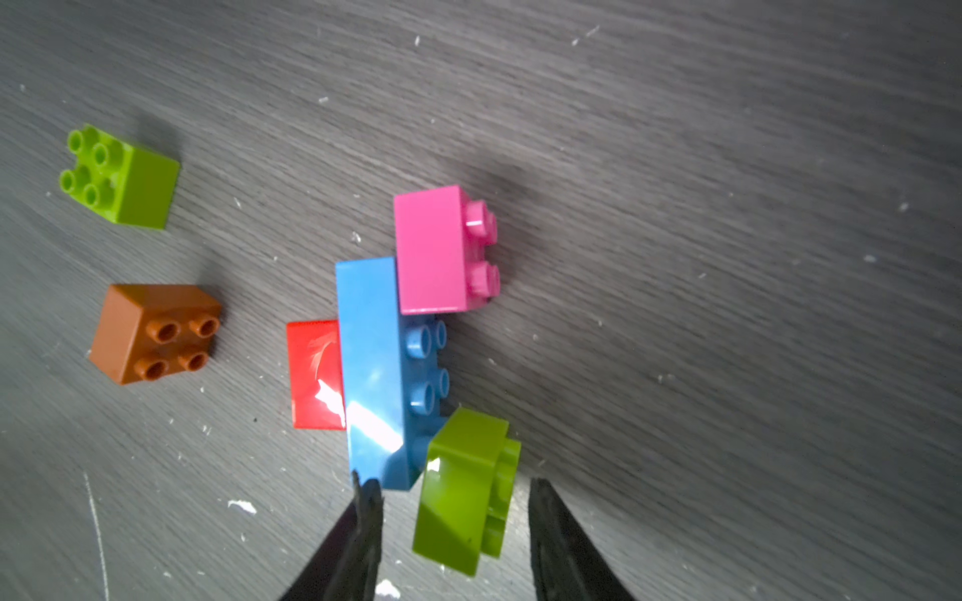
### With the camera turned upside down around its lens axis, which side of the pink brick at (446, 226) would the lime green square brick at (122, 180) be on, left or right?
right

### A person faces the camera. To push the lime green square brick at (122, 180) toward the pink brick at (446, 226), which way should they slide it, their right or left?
left

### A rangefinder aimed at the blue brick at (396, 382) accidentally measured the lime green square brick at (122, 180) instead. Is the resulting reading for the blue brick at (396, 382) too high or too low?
too high

